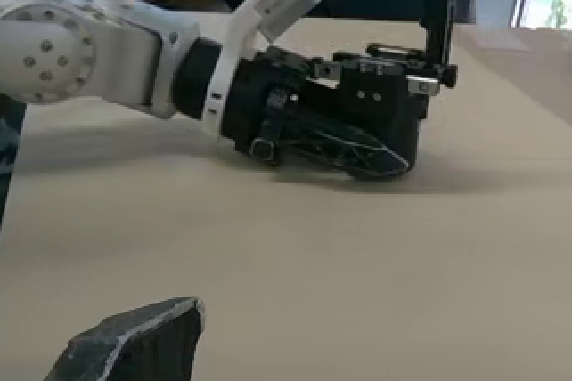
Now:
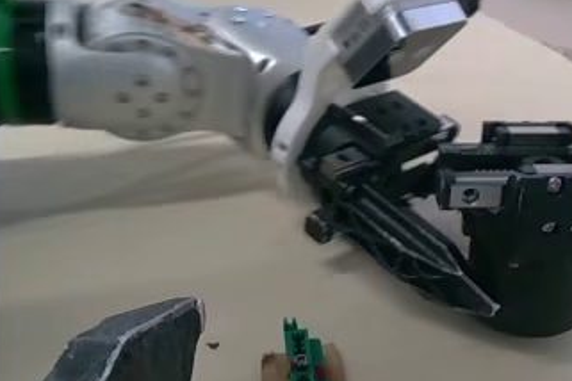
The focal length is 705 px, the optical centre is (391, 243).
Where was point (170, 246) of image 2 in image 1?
hidden
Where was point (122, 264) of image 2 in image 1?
hidden
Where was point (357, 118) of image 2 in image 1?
moved
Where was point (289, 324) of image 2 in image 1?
out of view
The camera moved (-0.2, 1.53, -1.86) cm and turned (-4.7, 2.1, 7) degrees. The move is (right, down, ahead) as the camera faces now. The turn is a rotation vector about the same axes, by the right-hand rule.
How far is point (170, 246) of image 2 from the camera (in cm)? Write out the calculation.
Same point in image 1: hidden, so can't triangulate
Depth by eye ≈ 31.0 cm
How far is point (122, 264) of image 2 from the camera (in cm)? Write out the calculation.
Same point in image 1: hidden, so can't triangulate
Depth by eye ≈ 29.9 cm
